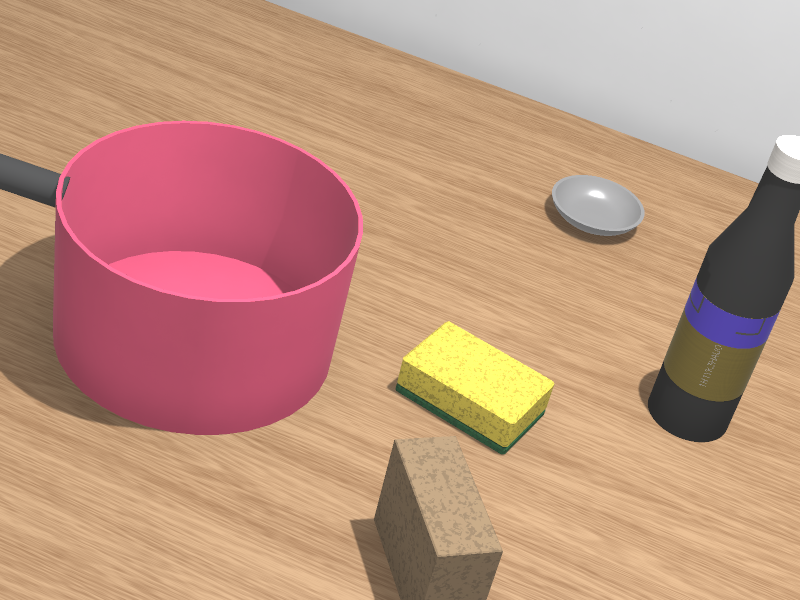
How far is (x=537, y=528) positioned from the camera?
95.8 centimetres

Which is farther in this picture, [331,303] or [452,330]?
[452,330]

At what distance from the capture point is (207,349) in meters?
0.917

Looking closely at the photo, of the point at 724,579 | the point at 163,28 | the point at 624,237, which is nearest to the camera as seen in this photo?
the point at 724,579

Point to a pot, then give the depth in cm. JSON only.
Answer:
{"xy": [200, 243], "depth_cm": 110.5}

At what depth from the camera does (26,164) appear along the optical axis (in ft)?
3.145

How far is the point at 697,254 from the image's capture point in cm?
124.2

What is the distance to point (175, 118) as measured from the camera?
49.32 inches

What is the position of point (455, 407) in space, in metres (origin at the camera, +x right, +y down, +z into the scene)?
(0.038, 0.073, 1.009)

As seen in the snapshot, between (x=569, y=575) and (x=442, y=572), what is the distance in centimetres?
12.8

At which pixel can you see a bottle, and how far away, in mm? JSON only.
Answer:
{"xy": [731, 307], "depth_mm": 981}

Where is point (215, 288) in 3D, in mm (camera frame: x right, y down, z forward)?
(-134, -8, 1080)

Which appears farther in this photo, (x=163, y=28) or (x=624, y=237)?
(x=163, y=28)

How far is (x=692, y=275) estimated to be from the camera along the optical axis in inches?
47.87

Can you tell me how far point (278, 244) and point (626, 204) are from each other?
0.333 meters

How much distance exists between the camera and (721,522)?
3.262 ft

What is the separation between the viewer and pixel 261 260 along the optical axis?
43.46 inches

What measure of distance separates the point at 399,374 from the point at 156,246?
0.700ft

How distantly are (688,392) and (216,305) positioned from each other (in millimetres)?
345
